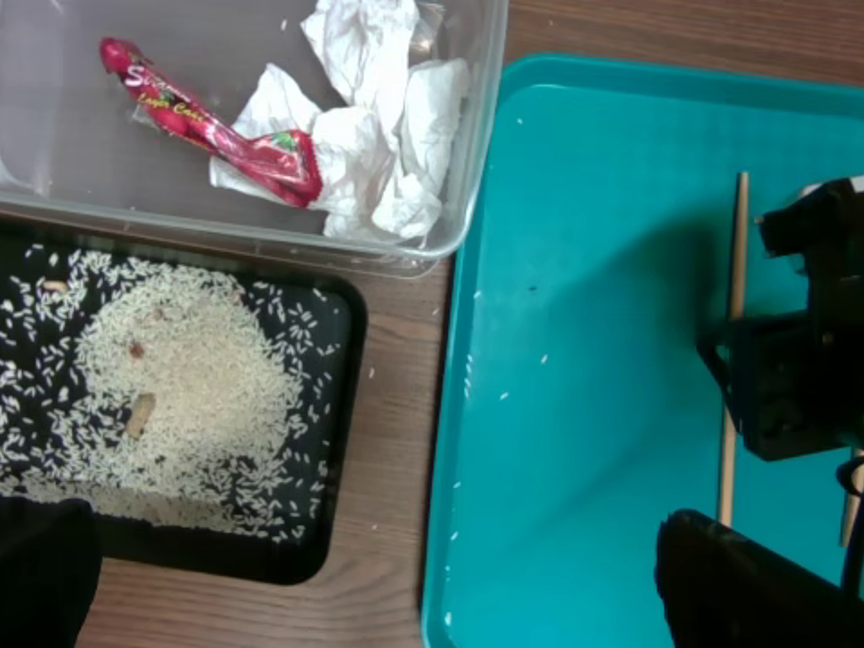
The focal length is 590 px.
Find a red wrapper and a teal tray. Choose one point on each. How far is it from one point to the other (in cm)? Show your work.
Red wrapper: at (274, 159), depth ≈ 33.9 cm
Teal tray: at (578, 443), depth ≈ 38.5 cm
Difference across the image ≈ 25.9 cm
Depth difference = 38.5 - 33.9 = 4.6 cm
Distance = √(difference across the image² + depth difference²) = √(25.9² + 4.6²) = 26.3 cm
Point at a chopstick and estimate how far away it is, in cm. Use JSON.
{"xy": [742, 179], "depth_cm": 38.3}
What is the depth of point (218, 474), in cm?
37.8
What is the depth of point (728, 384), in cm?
35.8
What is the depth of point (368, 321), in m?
0.382
